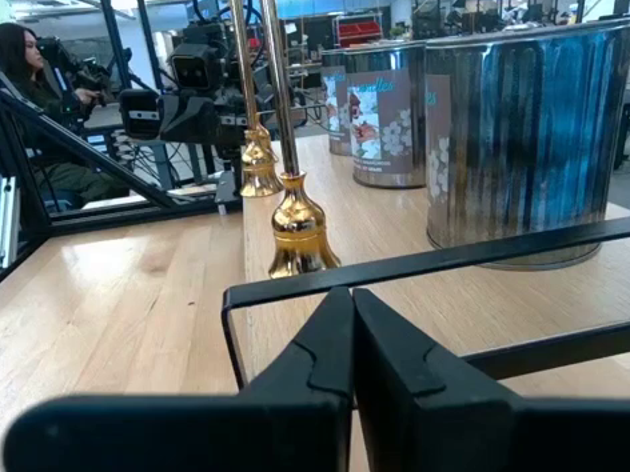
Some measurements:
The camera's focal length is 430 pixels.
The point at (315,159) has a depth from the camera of three hundred ninety-two millimetres.
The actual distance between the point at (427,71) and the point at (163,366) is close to three hundred twenty millimetres.
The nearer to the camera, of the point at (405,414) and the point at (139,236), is the point at (405,414).
